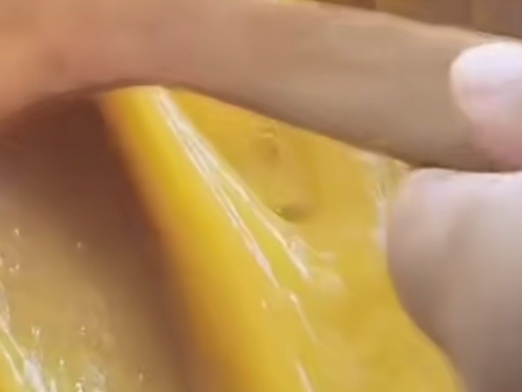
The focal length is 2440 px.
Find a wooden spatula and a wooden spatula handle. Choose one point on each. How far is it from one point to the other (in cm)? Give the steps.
Wooden spatula: pixel (186, 34), depth ≈ 55.8 cm
Wooden spatula handle: pixel (321, 71), depth ≈ 53.4 cm
Offset in the image plane ≈ 3.0 cm
Depth offset = 55.8 - 53.4 = 2.4 cm
Distance = √(offset in the image plane² + depth offset²) = √(3.0² + 2.4²) = 3.8 cm
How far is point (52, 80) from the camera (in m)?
0.58
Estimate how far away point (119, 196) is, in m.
0.63
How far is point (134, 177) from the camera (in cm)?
61.8
